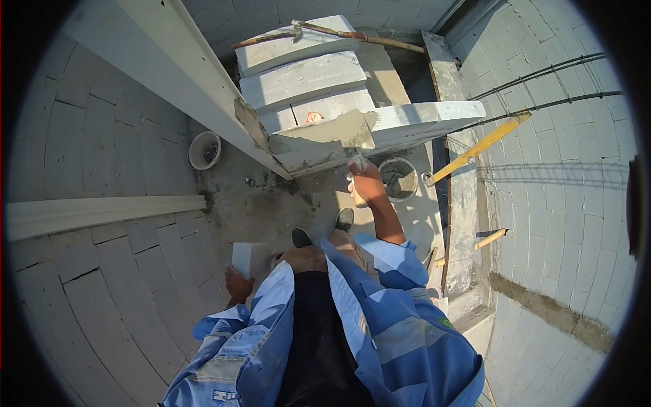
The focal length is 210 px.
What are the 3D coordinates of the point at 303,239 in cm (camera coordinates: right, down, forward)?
(-13.4, 21.1, 134.5)

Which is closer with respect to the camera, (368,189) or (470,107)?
(368,189)

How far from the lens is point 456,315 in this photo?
1.74 meters

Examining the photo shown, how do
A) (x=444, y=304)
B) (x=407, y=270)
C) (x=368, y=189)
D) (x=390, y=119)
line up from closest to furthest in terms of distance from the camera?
1. (x=407, y=270)
2. (x=368, y=189)
3. (x=390, y=119)
4. (x=444, y=304)

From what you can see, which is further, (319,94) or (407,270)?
(319,94)

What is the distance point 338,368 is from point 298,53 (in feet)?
3.56

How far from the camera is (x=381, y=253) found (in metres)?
0.41

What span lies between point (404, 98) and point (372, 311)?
1.55 metres

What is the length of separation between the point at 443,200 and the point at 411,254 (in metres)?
2.49

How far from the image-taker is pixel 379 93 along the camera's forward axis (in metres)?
1.35

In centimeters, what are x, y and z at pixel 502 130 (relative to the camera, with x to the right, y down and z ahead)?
(81.1, -35.0, 63.3)

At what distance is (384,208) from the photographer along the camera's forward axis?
0.44 metres

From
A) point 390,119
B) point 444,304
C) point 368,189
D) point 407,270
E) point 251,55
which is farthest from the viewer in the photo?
point 444,304

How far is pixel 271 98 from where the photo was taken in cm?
84.0

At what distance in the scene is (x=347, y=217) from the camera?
4.471 feet

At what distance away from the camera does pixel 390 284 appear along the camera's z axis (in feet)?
1.34

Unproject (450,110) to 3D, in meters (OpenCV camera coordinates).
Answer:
(0.471, -0.362, 0.608)

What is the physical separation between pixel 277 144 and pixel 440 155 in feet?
8.27

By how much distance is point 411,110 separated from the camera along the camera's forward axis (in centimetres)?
60.0

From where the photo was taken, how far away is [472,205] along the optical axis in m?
1.35

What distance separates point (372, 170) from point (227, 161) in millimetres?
1180

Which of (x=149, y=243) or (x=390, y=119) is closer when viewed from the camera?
(x=390, y=119)

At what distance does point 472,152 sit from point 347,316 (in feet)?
3.44
